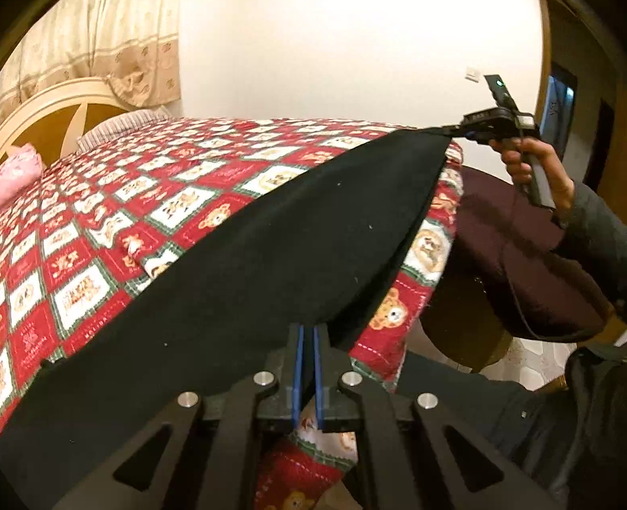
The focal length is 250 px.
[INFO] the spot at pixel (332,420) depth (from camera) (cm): 6.0
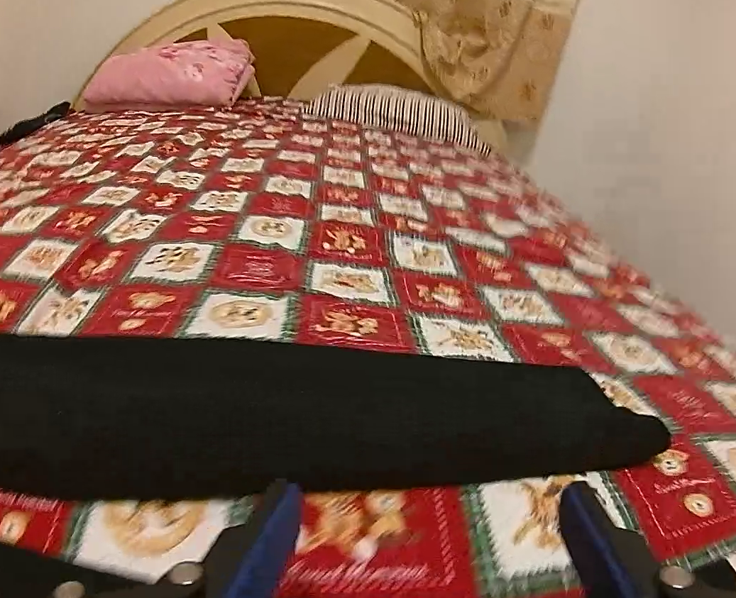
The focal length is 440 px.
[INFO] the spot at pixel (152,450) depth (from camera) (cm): 18.4
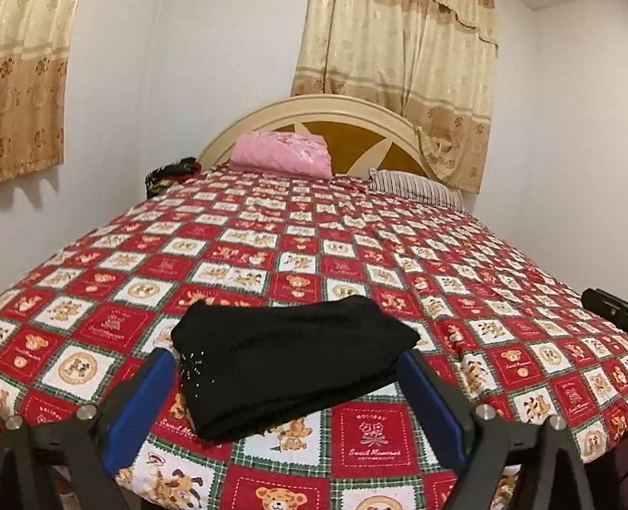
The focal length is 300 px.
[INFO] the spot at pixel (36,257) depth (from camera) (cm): 92.6
